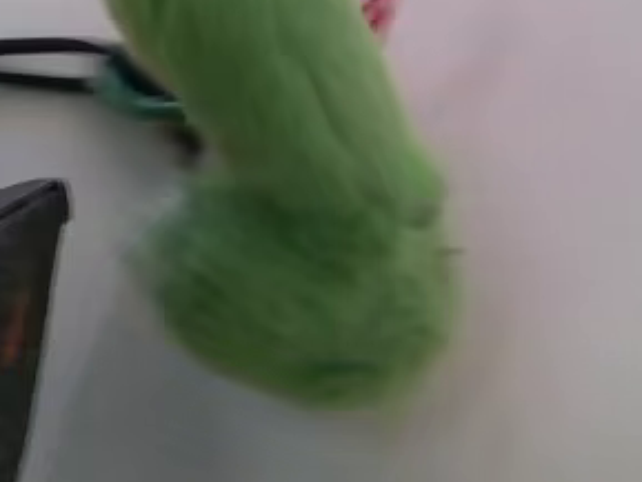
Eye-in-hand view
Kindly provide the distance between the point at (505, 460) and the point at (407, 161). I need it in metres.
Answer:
Approximately 0.044 metres
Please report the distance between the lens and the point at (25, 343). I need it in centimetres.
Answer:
Approximately 8.6 centimetres
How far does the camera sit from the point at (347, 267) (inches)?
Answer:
Approximately 3.9 inches
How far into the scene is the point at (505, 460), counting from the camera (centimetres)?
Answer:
Approximately 11.8 centimetres
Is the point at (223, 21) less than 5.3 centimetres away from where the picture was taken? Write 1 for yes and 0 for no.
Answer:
0
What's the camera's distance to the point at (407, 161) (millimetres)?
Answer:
Approximately 100 millimetres
